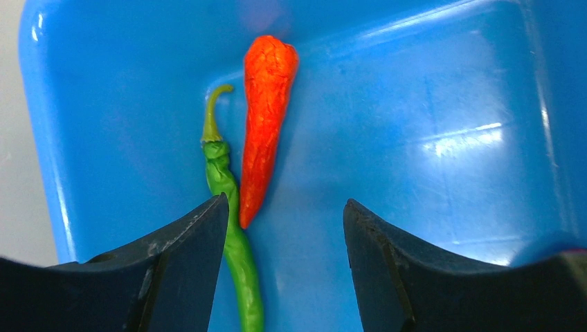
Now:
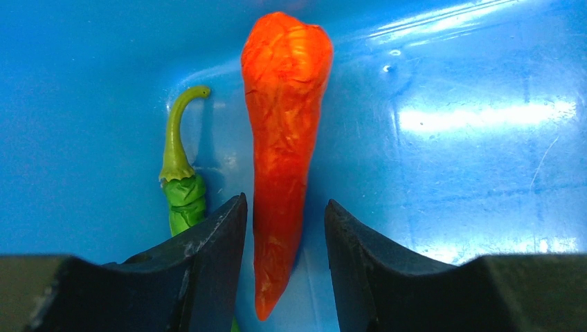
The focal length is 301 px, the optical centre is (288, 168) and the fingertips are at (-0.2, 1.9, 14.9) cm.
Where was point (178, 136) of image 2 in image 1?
[213, 115]
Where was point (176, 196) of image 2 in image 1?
[210, 152]
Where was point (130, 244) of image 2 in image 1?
[180, 188]
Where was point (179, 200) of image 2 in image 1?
[212, 154]
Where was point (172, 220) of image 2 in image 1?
[208, 169]
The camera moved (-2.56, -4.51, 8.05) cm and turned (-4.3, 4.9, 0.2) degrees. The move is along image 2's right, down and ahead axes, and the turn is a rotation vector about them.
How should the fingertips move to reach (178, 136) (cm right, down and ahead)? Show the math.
Same point in image 1: (213, 115)
Lens distortion: small
Corrected for the turn = (213, 115) rotated by (4.3, -4.9, -0.2) degrees = (183, 90)
Parallax in y = 90 − 136 = -46 px
Pixels from centre = 90 − 168 = -78 px
Depth = (focal length × move down − pixels from centre × move ahead) ÷ parallax = (301 × (-4.51) − (-78) × 8.05) ÷ (-46) = (-1357.51 − (-627.9)) ÷ (-46) = -729.61 ÷ (-46) = 15.9 cm
Right of the camera = (x − centre x) × depth ÷ focal length = (178 − 288) × 15.9 ÷ 301 = -5.8 cm
Down from the camera = (y − centre y) × depth ÷ focal length = (136 − 168) × 15.9 ÷ 301 = -1.7 cm
From the fingertips = (right, down, depth) − fingertips = (-5.8, -1.7, 15.9) − (-0.2, 1.9, 14.9) = (-5.6, -3.6, 1.0) cm
If I closed now, would that point be between the fingertips? no
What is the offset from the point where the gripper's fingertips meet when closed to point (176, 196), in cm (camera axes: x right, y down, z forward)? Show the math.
Same point in image 1: (210, 152)
Lens distortion: small
Corrected for the turn = (210, 152) rotated by (4.3, -4.9, -0.2) degrees = (181, 129)
Parallax in y = 129 − 196 = -67 px
Pixels from centre = 129 − 168 = -39 px
Depth = (focal length × move down − pixels from centre × move ahead) ÷ parallax = (301 × (-4.51) − (-39) × 8.05) ÷ (-67) = (-1357.51 − (-313.95)) ÷ (-67) = -1043.56 ÷ (-67) = 15.6 cm
Right of the camera = (x − centre x) × depth ÷ focal length = (176 − 288) × 15.6 ÷ 301 = -5.8 cm
Down from the camera = (y − centre y) × depth ÷ focal length = (196 − 168) × 15.6 ÷ 301 = 1.5 cm
From the fingertips = (right, down, depth) − fingertips = (-5.8, 1.5, 15.6) − (-0.2, 1.9, 14.9) = (-5.6, -0.4, 0.7) cm
If I closed now, would that point be between the fingertips? no
